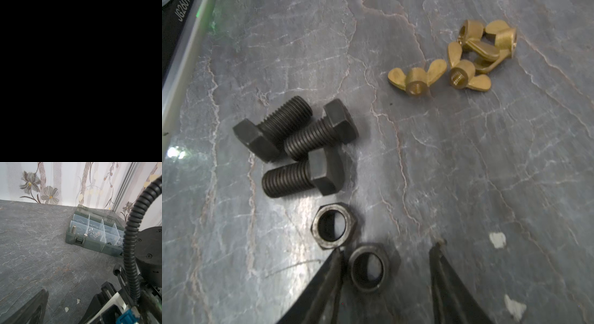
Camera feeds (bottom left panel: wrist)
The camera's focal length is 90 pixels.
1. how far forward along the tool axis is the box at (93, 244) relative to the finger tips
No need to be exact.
0.23 m
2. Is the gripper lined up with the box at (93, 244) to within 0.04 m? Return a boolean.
False
